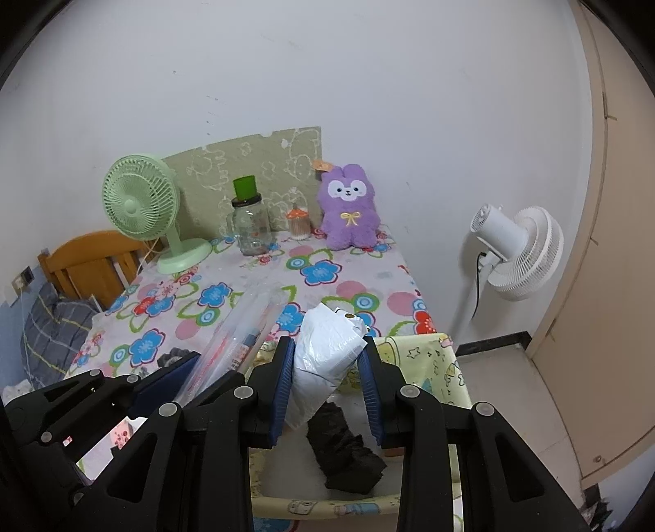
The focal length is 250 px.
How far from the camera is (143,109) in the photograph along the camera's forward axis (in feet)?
1.506

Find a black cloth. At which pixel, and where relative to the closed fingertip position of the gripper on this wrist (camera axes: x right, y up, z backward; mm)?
[348,450], offset (19, -114, -57)

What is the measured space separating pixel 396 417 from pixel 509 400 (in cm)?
124.7

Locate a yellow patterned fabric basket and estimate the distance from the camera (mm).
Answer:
[426, 360], 235 mm

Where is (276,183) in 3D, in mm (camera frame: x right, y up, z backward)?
(-130, 261, -633)

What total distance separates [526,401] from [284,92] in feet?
4.955

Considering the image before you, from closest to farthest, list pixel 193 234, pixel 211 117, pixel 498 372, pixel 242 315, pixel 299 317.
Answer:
pixel 242 315 → pixel 299 317 → pixel 211 117 → pixel 193 234 → pixel 498 372

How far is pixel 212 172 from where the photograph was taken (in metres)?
0.604

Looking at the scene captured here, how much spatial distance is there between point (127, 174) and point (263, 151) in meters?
0.349

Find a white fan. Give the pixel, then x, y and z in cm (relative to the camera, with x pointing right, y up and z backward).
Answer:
[516, 254], at (50.6, 7.0, -52.6)

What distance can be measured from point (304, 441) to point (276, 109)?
26.53 inches

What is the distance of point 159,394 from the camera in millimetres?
98

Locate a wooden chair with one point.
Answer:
(88, 262)

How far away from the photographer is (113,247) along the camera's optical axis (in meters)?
0.669

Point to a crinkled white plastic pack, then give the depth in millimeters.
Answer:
(324, 368), 104 millimeters

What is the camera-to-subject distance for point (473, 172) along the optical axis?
1.967 feet

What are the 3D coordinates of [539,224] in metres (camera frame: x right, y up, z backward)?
(0.559, 0.146, -0.471)

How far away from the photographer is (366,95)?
500 mm

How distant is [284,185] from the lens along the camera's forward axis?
63.9 centimetres

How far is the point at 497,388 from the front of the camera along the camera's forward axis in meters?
0.916

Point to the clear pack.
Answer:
(242, 327)

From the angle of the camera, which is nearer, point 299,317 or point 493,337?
point 299,317

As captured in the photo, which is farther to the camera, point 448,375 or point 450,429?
point 448,375
